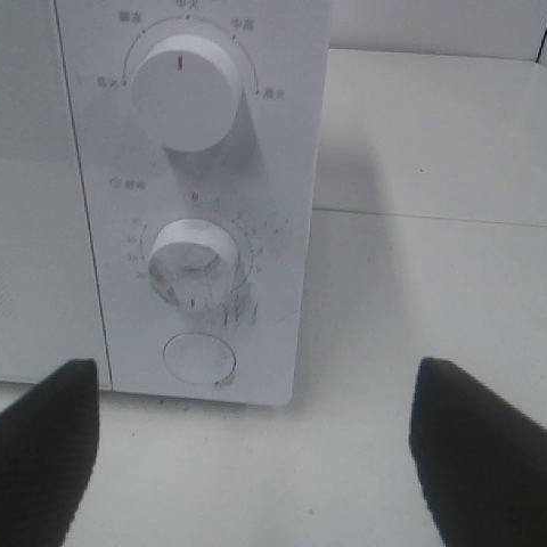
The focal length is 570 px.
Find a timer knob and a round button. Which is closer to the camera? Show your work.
Timer knob: pixel (193, 256), depth ≈ 22.7 cm
Round button: pixel (187, 86), depth ≈ 19.0 cm
Comparison: 19.0 < 22.7
Closer to the camera: round button
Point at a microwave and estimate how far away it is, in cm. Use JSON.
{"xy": [104, 158], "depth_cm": 22.5}
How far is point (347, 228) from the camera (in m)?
0.485
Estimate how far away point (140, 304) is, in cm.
26.4
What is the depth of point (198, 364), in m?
0.281
